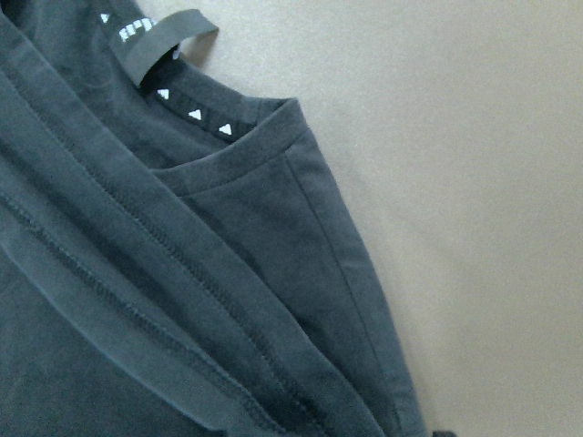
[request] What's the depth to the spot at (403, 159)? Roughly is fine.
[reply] 19cm
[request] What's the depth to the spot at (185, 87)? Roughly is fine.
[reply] 21cm
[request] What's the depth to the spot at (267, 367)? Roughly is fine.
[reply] 18cm
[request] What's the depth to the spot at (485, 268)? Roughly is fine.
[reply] 18cm
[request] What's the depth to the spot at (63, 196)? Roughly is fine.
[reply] 21cm
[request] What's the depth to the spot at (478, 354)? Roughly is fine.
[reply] 17cm
